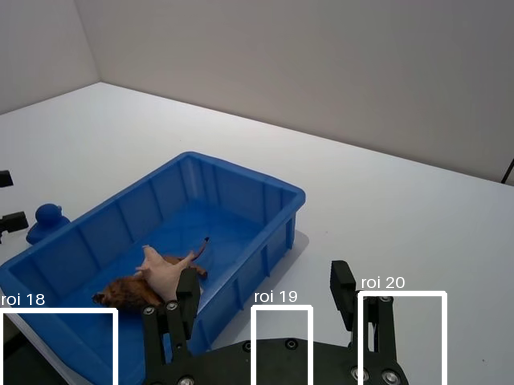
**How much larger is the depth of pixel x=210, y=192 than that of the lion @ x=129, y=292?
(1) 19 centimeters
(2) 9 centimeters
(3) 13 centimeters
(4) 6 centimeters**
(3)

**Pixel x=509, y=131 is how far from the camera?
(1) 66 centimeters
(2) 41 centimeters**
(2)

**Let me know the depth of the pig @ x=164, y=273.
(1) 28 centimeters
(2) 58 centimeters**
(1)

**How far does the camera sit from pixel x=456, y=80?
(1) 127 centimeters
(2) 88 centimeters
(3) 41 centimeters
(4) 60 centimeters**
(3)

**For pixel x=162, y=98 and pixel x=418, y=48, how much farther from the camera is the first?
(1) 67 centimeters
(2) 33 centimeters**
(2)

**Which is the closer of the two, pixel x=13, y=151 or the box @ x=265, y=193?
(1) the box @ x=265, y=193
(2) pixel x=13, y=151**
(1)

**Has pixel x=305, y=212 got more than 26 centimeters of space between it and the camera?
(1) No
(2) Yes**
(2)

